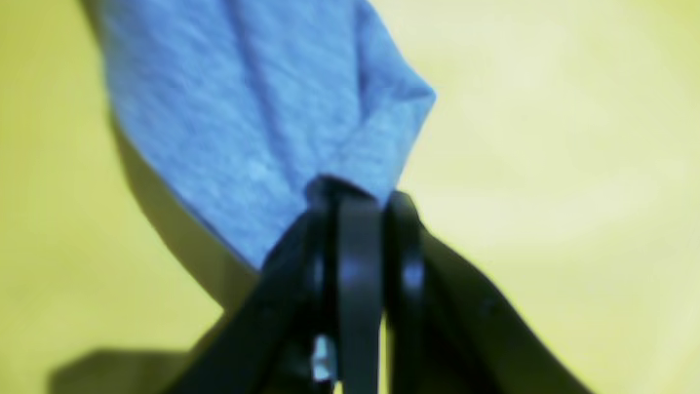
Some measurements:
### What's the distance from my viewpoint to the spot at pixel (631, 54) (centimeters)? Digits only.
28.5

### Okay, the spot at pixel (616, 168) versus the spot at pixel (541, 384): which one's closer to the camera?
spot at pixel (541, 384)

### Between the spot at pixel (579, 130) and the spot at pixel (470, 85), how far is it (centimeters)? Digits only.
6.7

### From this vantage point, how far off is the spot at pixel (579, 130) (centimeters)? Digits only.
26.2

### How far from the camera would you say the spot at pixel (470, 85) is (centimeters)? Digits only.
23.6

